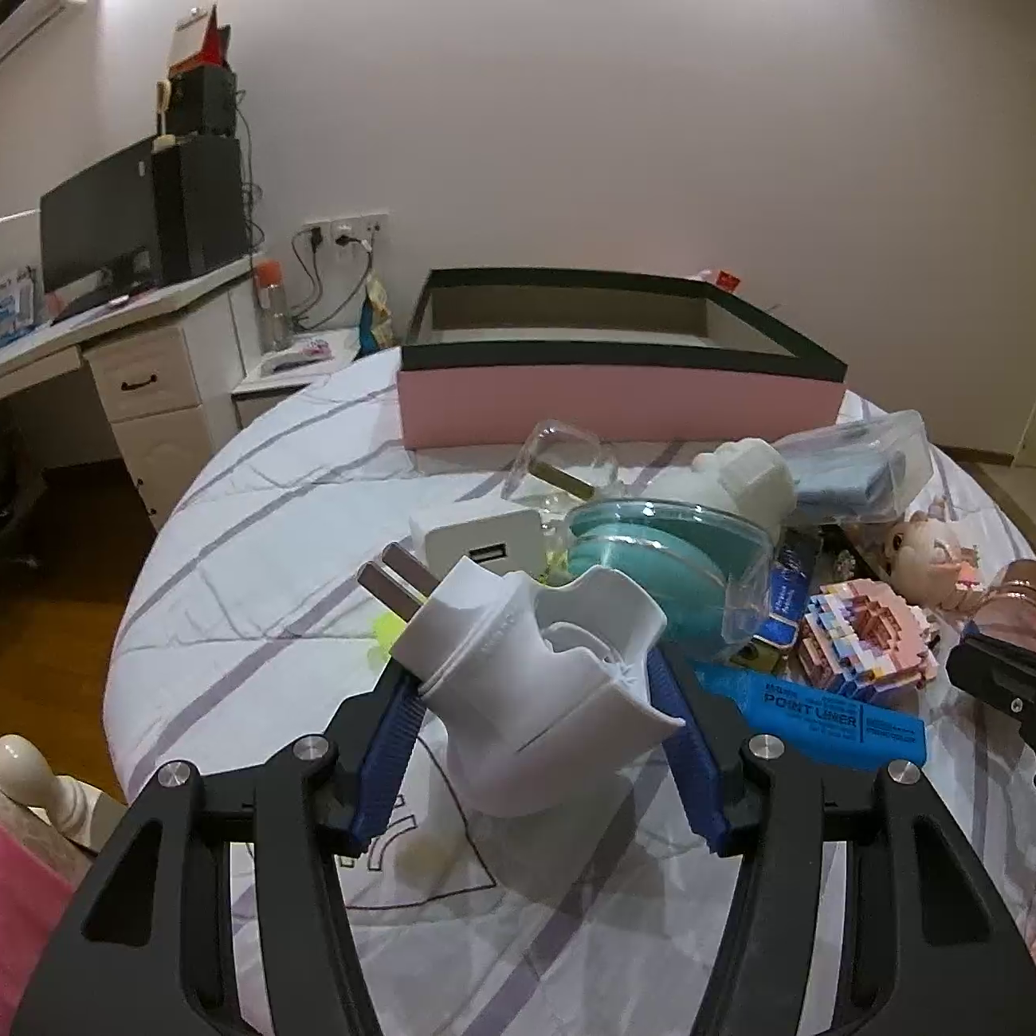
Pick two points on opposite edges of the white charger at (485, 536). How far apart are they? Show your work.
True size ~ 4.1 cm
Edge pixels: (412, 538), (544, 536)
Apparent size = sqrt((544 - 412)**2 + (538 - 536)**2) = 132 px
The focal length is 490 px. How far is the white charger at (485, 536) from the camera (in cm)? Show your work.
Depth = focal length * true size / apparent size = 490 * 4.1 / 132 = 15.2 cm
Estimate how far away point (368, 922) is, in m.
0.09
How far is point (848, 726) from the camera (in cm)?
11.6
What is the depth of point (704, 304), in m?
0.43
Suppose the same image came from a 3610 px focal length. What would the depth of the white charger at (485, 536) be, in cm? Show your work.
Depth = focal length * true size / apparent size = 3610 * 4.1 / 132 = 112.1 cm
